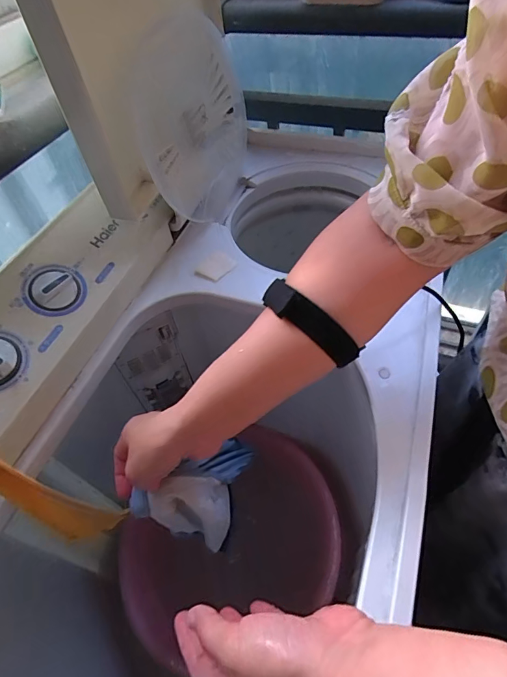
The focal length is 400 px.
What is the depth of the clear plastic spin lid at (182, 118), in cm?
56.8
